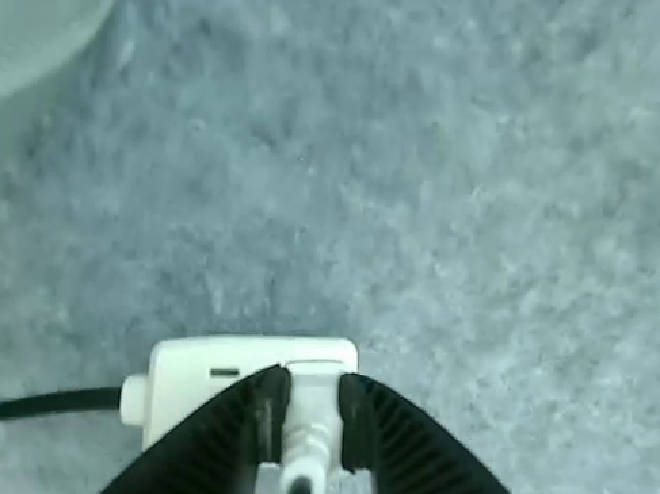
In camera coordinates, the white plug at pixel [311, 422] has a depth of 111 mm.
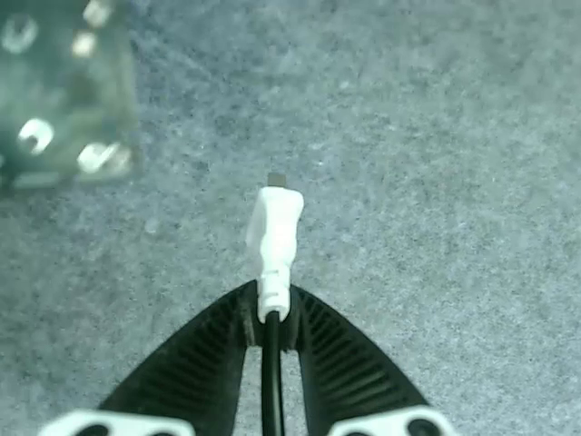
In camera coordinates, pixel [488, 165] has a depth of 186 mm.
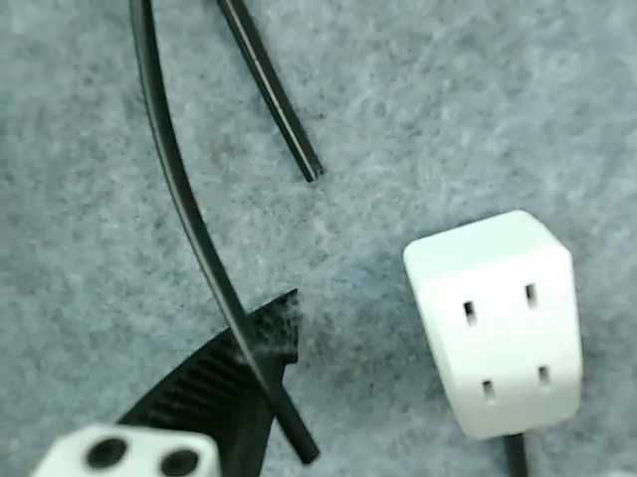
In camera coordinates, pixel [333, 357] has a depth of 111 mm.
